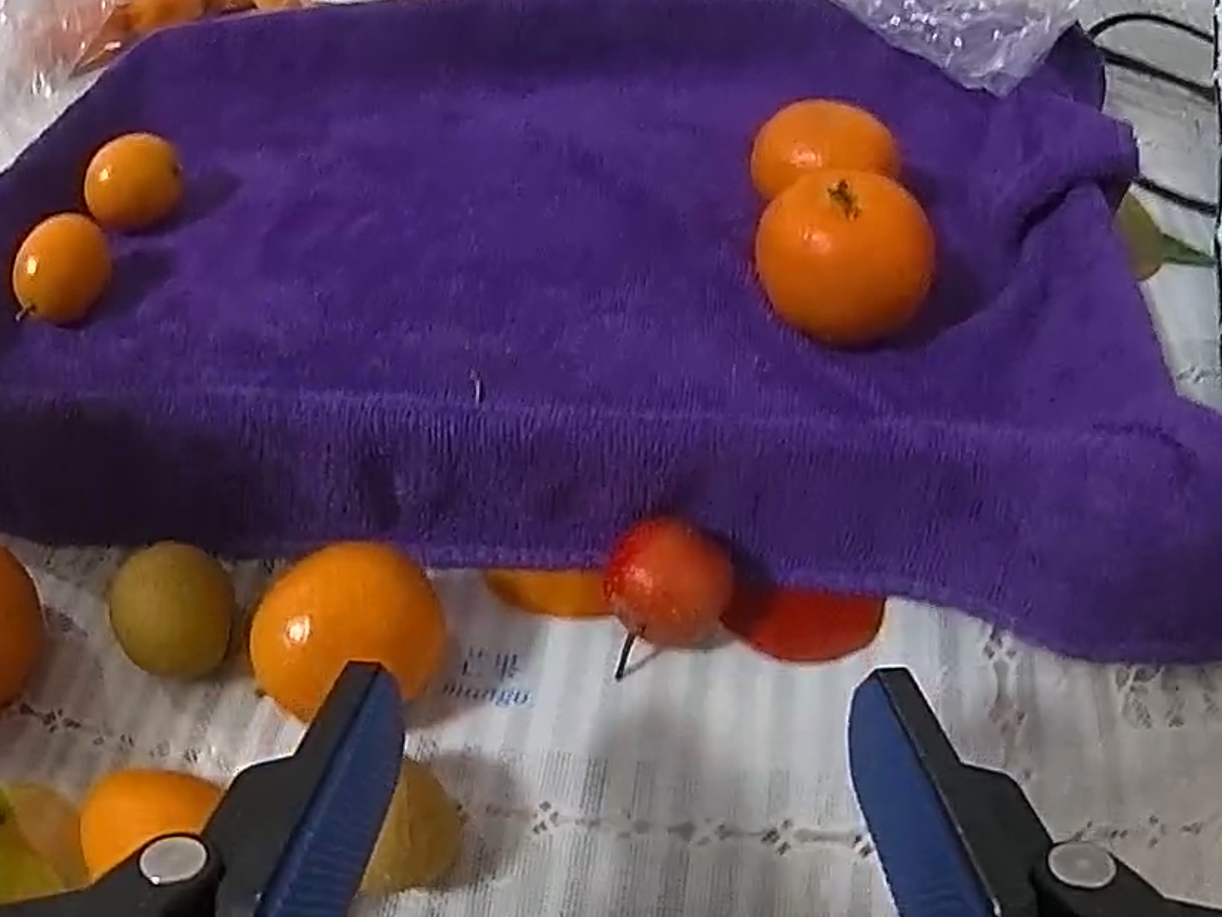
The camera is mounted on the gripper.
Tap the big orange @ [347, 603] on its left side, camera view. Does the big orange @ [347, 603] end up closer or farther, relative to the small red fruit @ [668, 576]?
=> closer
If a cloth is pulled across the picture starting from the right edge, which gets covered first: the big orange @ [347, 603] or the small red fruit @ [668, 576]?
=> the small red fruit
